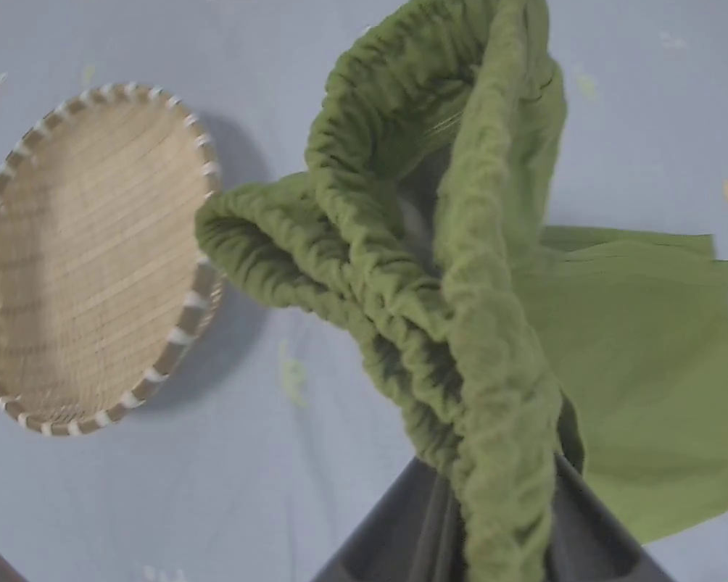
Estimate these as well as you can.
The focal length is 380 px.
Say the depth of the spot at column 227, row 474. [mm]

305 mm.

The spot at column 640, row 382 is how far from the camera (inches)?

10.4 in.

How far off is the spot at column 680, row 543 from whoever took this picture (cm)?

23.8 cm.

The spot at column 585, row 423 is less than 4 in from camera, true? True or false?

False.

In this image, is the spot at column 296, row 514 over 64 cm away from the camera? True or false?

False.

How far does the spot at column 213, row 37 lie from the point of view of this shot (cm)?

38.7 cm.

